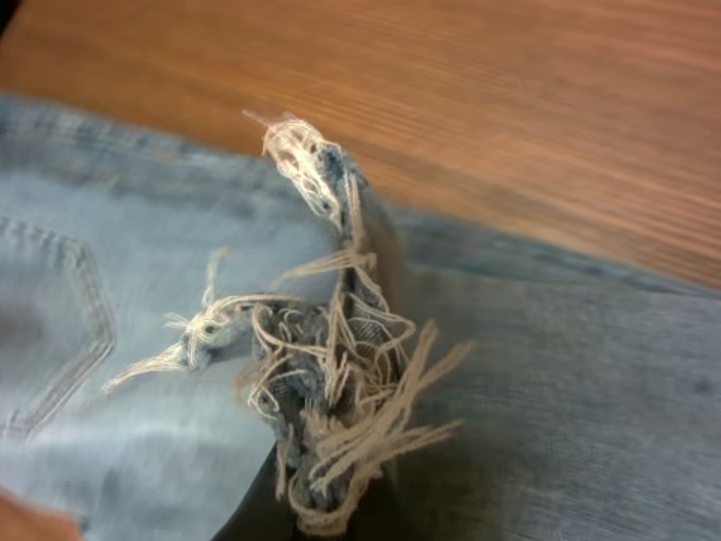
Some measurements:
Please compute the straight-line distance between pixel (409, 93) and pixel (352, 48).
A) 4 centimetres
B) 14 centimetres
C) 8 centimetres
A) 4 centimetres
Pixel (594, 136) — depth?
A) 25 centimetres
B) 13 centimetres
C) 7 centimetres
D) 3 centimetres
A) 25 centimetres
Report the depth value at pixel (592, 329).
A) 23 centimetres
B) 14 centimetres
A) 23 centimetres
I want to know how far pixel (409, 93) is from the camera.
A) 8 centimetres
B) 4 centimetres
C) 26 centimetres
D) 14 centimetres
C) 26 centimetres
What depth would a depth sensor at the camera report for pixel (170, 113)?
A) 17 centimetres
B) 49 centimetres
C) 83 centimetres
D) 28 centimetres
D) 28 centimetres
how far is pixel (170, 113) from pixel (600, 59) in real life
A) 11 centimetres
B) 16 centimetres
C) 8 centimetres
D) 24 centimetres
D) 24 centimetres
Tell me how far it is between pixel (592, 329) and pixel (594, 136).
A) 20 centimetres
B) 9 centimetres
B) 9 centimetres
